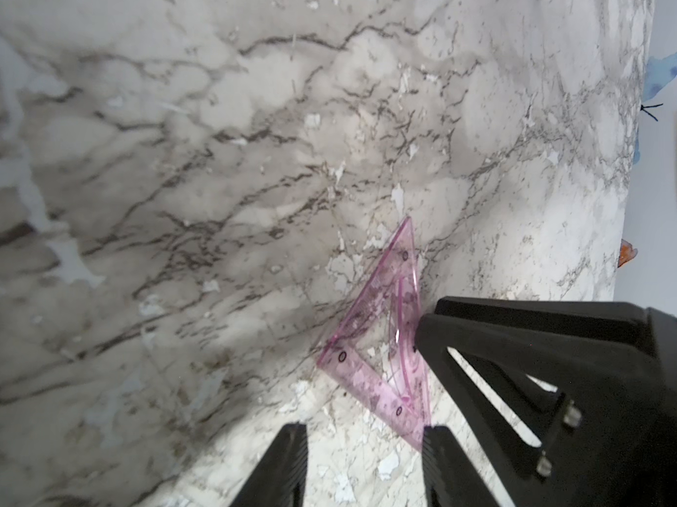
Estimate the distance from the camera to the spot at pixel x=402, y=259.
14.5 centimeters

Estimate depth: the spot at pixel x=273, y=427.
11.4 centimeters

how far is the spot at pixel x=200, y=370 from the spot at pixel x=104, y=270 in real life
3.5 centimeters

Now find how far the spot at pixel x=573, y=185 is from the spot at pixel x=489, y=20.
18.5 centimeters

